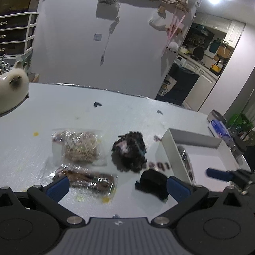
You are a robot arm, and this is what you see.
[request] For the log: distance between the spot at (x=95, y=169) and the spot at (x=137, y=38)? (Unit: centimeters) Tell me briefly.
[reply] Approximately 105.5 centimeters.
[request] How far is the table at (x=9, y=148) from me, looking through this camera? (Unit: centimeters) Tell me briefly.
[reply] 25.6 centimeters.
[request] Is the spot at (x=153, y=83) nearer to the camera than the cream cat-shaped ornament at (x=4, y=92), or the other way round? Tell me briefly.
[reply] The cream cat-shaped ornament at (x=4, y=92) is closer.
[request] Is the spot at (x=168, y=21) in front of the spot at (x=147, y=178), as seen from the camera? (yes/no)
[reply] No.
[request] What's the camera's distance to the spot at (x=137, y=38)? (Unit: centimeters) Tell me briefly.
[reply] Roughly 99.5 centimeters from the viewpoint.
